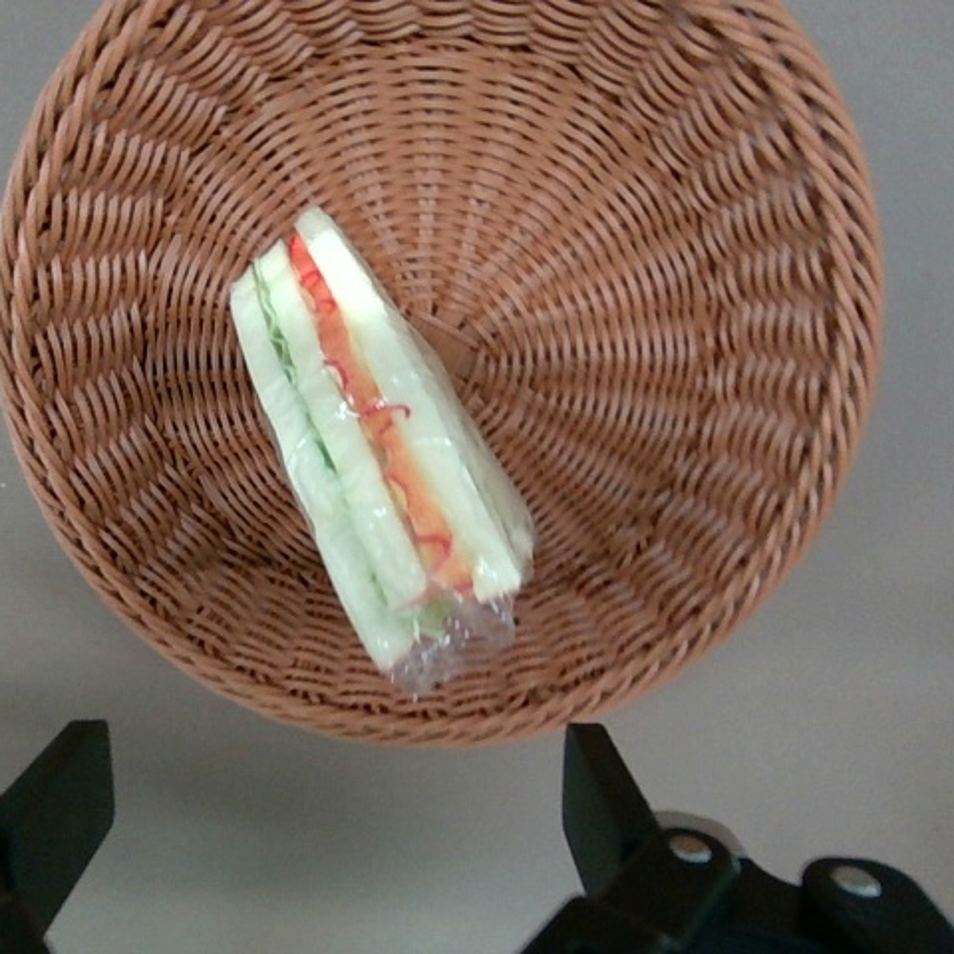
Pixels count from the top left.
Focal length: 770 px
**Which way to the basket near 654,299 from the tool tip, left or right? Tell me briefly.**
To line up with the basket near 654,299, the gripper must shift right.

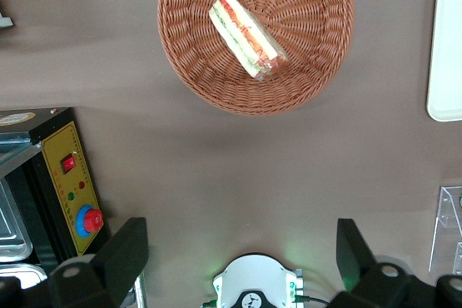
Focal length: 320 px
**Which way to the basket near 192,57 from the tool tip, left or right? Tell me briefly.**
To line up with the basket near 192,57, the gripper must shift left.

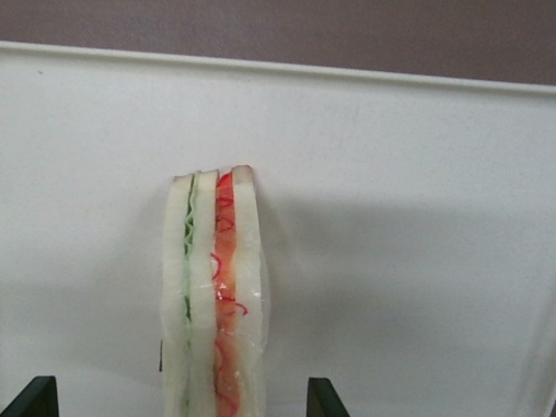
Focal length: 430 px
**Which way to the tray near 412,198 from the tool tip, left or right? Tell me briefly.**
To line up with the tray near 412,198, the gripper must shift right.

